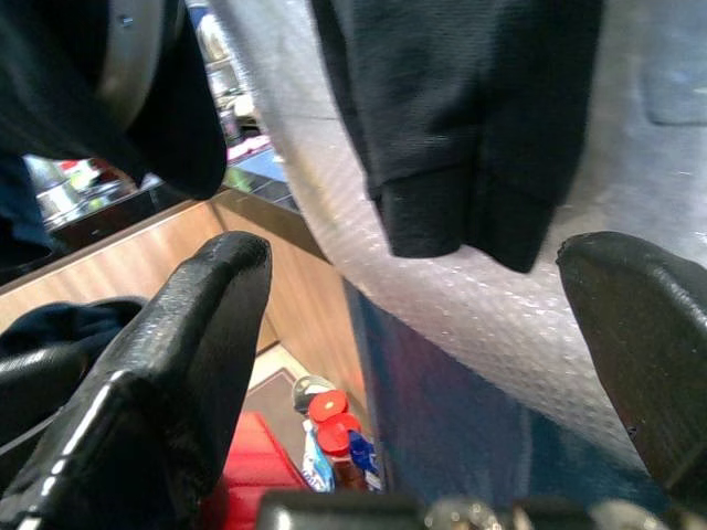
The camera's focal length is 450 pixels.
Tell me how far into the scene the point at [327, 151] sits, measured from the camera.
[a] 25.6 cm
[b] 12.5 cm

[a] 25.6 cm

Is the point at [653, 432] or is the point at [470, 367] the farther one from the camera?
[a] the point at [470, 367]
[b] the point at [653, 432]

[a] the point at [470, 367]

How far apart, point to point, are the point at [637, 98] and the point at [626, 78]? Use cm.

0.6 cm

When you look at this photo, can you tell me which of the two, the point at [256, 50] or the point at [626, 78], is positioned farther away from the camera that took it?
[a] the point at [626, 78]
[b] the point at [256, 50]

[b] the point at [256, 50]

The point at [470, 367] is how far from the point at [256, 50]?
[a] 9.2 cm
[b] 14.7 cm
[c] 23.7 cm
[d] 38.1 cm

[c] 23.7 cm

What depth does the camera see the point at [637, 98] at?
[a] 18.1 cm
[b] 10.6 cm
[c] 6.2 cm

[b] 10.6 cm

